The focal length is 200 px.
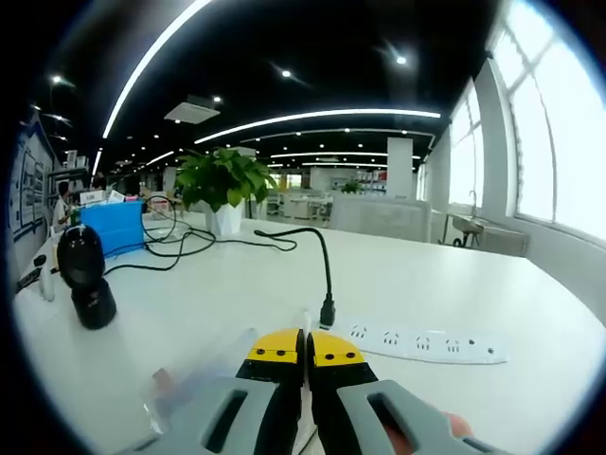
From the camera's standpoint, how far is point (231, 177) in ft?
1.854

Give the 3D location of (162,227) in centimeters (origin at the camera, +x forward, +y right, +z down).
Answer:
(72.3, -69.2, -3.4)

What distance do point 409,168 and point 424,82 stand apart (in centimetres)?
253.3

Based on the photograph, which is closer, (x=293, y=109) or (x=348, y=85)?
(x=348, y=85)

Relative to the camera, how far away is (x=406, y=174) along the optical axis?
14.471 ft

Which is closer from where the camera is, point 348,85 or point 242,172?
point 242,172

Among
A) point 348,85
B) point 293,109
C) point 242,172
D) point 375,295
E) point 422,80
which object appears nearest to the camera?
point 375,295

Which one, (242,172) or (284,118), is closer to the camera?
(242,172)

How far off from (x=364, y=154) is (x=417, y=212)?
185.61 inches

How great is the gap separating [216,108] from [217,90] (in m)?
0.634

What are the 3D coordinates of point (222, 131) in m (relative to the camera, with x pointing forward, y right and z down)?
(4.123, -2.262, -2.552)

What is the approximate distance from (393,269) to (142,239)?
0.701 metres

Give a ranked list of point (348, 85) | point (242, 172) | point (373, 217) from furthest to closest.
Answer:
point (348, 85)
point (373, 217)
point (242, 172)

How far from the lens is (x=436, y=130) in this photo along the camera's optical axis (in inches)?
141.69

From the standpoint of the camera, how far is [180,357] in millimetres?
148

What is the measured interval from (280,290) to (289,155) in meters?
5.370

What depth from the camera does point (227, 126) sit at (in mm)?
4096

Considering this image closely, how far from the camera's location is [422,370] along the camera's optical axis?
15.2 cm

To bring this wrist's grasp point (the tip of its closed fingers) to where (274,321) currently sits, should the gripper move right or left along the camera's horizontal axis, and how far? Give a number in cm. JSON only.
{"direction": "left", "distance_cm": 6.4}

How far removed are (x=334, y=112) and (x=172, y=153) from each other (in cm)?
478.7

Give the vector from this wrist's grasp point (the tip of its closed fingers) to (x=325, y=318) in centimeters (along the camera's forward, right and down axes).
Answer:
(10.7, 0.2, 5.0)

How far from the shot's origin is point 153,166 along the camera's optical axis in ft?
15.157

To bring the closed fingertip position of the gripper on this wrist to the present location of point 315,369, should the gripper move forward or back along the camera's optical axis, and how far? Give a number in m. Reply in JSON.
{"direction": "back", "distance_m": 0.057}

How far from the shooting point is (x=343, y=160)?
5.018m

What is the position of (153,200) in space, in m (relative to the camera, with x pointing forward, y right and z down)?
(0.887, -0.941, -0.200)

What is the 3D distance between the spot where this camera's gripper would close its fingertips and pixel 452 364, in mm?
168

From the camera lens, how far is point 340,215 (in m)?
0.912
